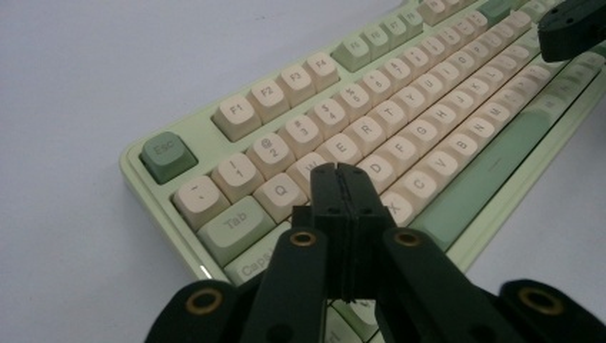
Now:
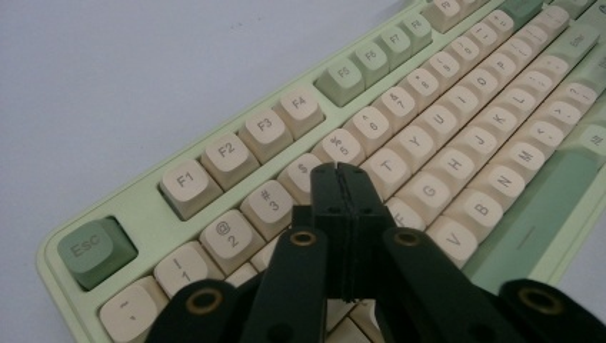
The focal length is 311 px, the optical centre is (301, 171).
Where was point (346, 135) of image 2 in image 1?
[358, 88]
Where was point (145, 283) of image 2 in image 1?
[207, 178]
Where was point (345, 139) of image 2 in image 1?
[357, 90]
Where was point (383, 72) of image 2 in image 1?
[385, 49]
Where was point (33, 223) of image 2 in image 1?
[98, 154]
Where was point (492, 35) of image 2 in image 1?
[470, 27]
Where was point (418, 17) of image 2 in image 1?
[412, 11]
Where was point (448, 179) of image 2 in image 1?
[437, 124]
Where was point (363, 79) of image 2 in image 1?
[370, 52]
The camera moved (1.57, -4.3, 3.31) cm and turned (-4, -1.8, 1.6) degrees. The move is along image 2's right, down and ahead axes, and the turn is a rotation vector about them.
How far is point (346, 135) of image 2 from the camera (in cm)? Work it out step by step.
Match in image 1: (358, 88)
Lens distortion: small
Without the rotation = (358, 88) rotated by (4, 1.8, -1.6) degrees = (367, 62)
Disparity in y = 62 − 135 = -73 px
Pixels from centre = 62 − 171 = -109 px
Depth = (focal length × move down − pixels from centre × move ahead) / disparity = (311 × (-4.3) − (-109) × 3.31) / (-73) = (-1337.3 − (-360.79)) / (-73) = -976.51 / (-73) = 13.4 cm
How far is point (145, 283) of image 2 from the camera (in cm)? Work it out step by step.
Match in image 1: (207, 178)
Lens distortion: small
Without the rotation = (207, 178) rotated by (4, 1.8, -1.6) degrees = (217, 159)
Disparity in y = 159 − 283 = -124 px
Pixels from centre = 159 − 171 = -12 px
Depth = (focal length × move down − pixels from centre × move ahead) / disparity = (311 × (-4.3) − (-12) × 3.31) / (-124) = (-1337.3 − (-39.72)) / (-124) = -1297.58 / (-124) = 10.5 cm
